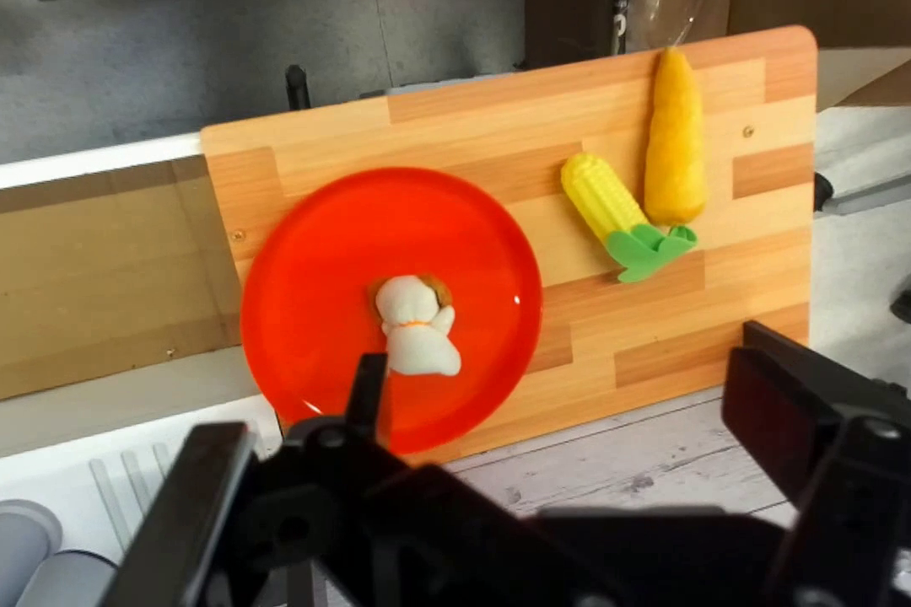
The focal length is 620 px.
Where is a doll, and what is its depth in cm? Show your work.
Location: (418, 332)
Edges: (410, 275), (424, 375)
Size in the image = √((424 − 410)² + (375 − 275)²) = 101 px
Actual size ≈ 5.9 cm
Distance = focal length × actual size ÷ size in the image = 620 × 5.9 ÷ 101 = 36.2 cm
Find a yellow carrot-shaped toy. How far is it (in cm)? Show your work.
Location: (675, 140)
Edges: (675, 46), (675, 225)
Size in the image = 225 − 46 = 179 px
Actual size ≈ 10.8 cm
Distance = focal length × actual size ÷ size in the image = 620 × 10.8 ÷ 179 = 37.4 cm
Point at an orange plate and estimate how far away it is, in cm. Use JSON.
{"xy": [320, 244], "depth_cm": 37.1}
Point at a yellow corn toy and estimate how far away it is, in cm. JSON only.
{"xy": [604, 199], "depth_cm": 36.9}
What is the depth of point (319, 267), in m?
0.375
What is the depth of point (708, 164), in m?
0.414
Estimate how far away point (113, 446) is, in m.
0.394
